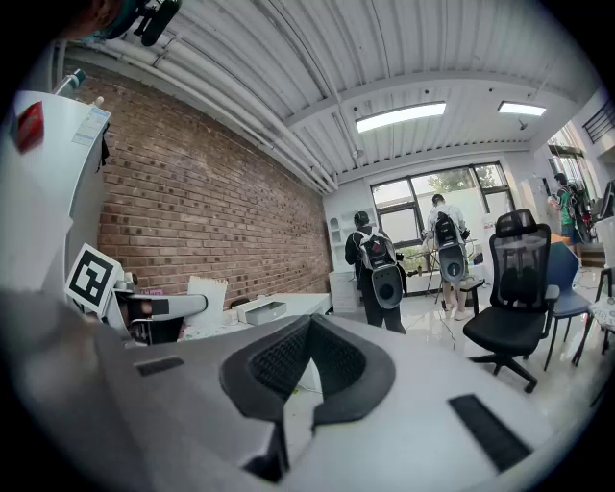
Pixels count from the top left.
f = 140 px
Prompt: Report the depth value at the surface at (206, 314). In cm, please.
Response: 16.9 cm

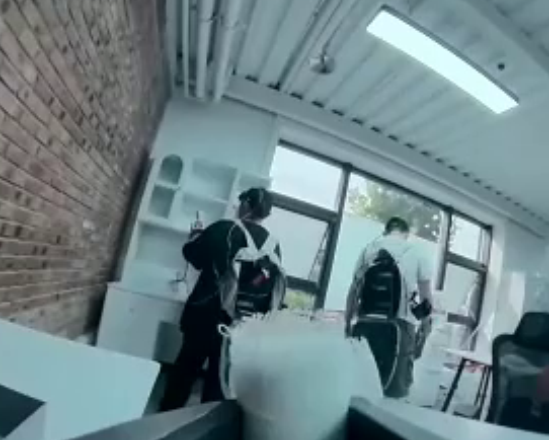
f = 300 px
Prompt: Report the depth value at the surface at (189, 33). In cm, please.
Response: 200.3 cm

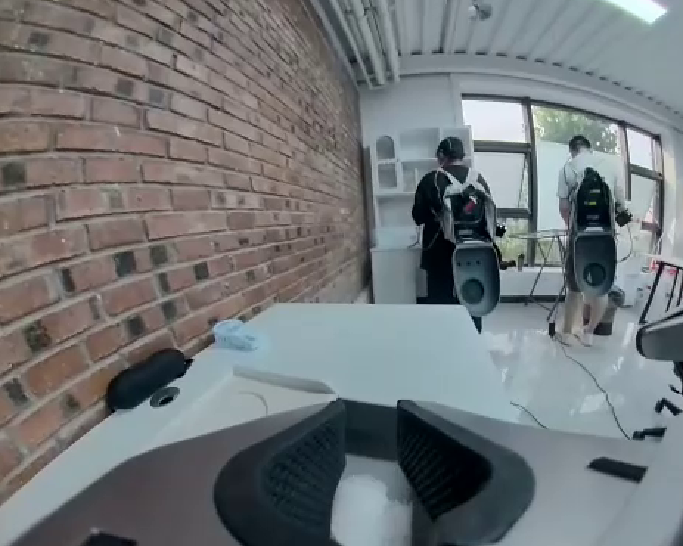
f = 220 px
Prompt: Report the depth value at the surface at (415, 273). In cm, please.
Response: 193.7 cm

